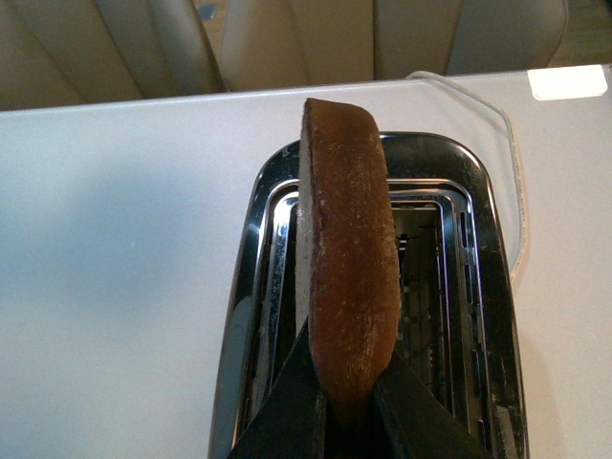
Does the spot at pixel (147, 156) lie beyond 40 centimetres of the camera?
Yes.
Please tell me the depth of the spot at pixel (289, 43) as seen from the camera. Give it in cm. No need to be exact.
Roughly 61 centimetres.
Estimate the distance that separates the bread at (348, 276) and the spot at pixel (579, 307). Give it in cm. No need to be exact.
Roughly 39 centimetres.
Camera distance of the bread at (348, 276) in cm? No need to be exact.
Roughly 7 centimetres.
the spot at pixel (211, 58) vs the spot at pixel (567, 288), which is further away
The spot at pixel (211, 58).
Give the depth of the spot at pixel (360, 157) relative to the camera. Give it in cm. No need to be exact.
Roughly 9 centimetres.
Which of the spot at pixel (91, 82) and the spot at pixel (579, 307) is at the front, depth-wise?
The spot at pixel (579, 307).
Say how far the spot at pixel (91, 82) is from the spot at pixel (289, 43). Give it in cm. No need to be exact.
Roughly 44 centimetres.
